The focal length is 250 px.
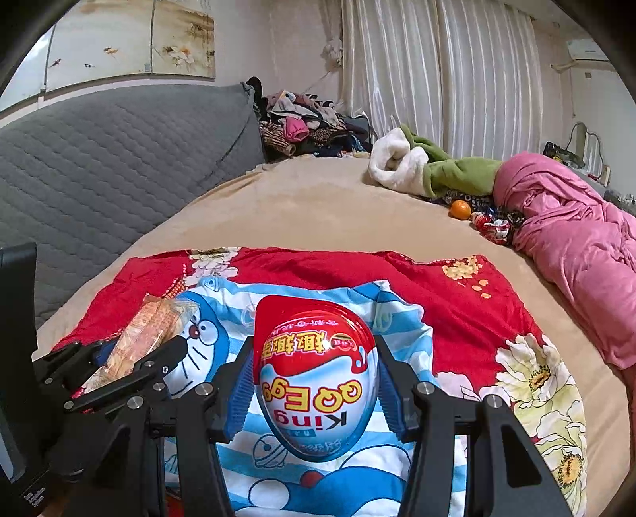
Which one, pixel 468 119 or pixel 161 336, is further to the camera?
pixel 468 119

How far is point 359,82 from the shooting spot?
5.677ft

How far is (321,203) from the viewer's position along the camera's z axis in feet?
2.255

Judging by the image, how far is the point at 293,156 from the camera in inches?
58.92

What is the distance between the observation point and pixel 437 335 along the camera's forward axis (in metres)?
0.271

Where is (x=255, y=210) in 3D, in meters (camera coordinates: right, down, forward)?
(-0.172, -0.192, 0.669)

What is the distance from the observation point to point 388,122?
1887 millimetres

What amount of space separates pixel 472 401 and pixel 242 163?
1423 millimetres

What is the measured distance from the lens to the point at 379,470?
0.528 feet

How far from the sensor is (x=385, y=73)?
5.225ft

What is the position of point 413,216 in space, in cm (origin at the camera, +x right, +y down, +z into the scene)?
(26.4, -16.6, 60.6)

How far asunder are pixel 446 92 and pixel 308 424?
8.646 ft

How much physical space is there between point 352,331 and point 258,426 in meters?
0.184

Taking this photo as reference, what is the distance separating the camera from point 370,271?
0.335 meters

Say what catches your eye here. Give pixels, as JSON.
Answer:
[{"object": "pink puffy quilt", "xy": [572, 231]}]

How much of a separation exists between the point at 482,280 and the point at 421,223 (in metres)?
0.269

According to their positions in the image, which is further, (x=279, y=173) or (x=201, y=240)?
(x=279, y=173)

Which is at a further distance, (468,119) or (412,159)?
(468,119)
